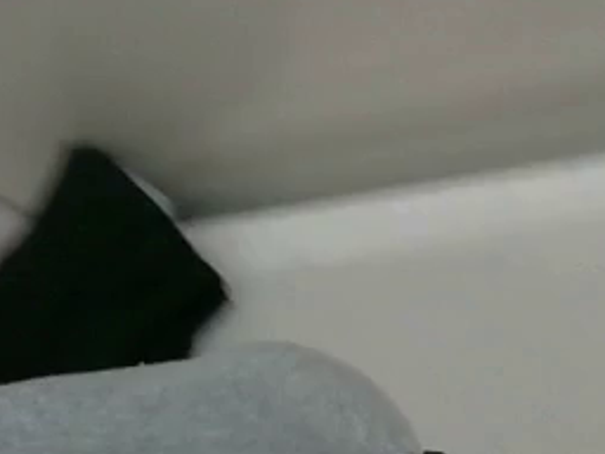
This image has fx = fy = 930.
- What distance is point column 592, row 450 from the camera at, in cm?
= 49.5
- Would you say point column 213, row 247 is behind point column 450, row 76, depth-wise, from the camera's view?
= Yep.
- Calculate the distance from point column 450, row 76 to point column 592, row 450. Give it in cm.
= 24.9
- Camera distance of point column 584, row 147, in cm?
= 59.3
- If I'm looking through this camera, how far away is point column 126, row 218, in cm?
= 74.7
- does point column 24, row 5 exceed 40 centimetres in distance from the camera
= Yep.
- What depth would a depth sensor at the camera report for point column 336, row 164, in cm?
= 72.0
